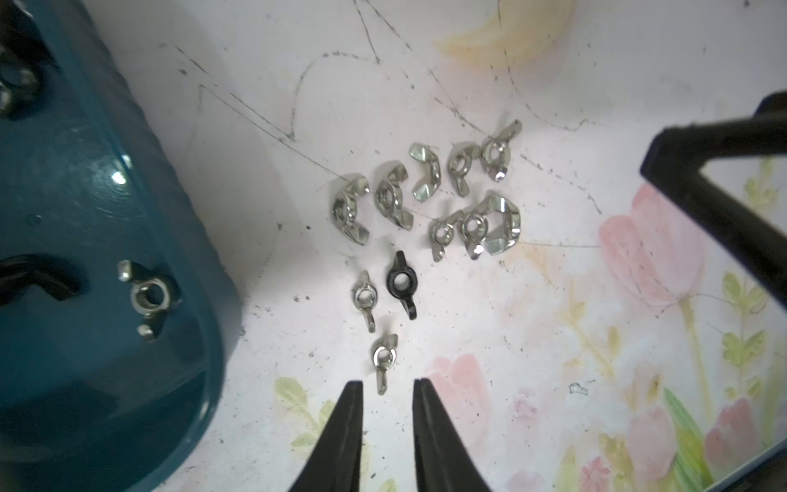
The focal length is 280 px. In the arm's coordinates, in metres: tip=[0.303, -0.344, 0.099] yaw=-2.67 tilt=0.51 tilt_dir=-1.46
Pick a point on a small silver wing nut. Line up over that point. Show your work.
Small silver wing nut: at (383, 362)
Going straight down, the gripper lands at: (363, 325)
Error right in the image ~ 0.013 m
Error up in the image ~ -0.022 m
Image right, in the arm's axes = (cos(yaw), sin(yaw)) = (cos(-2.67), sin(-2.67)) = (-0.891, -0.454)
Image up, in the arm's axes = (-sin(yaw), cos(yaw)) = (0.454, -0.891)
Move = error right * image right + error up * image up = 0.013 * (-0.891, -0.454) + (-0.022) * (0.454, -0.891) = (-0.022, 0.014) m
Target = tip + move = (0.303, -0.344) + (-0.022, 0.014) = (0.281, -0.330) m
Length of the move = sqrt((-0.022)**2 + 0.014**2) = 0.026 m
Lined up already (within 0.02 m)? 0.026 >= 0.02, so no
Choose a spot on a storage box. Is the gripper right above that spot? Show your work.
Storage box: at (85, 192)
Going straight down, the gripper lands at: (363, 325)
Error right in the image ~ -0.148 m
Error up in the image ~ 0.075 m
Image right, in the arm's axes = (cos(yaw), sin(yaw)) = (cos(-2.67), sin(-2.67)) = (-0.891, -0.454)
Image up, in the arm's axes = (-sin(yaw), cos(yaw)) = (0.454, -0.891)
Move = error right * image right + error up * image up = -0.148 * (-0.891, -0.454) + 0.075 * (0.454, -0.891) = (0.166, 0.000) m
Target = tip + move = (0.303, -0.344) + (0.166, 0.000) = (0.469, -0.344) m
Length of the move = sqrt(0.166**2 + 0.000**2) = 0.166 m
Lined up (within 0.02 m)? 0.166 >= 0.02, so no
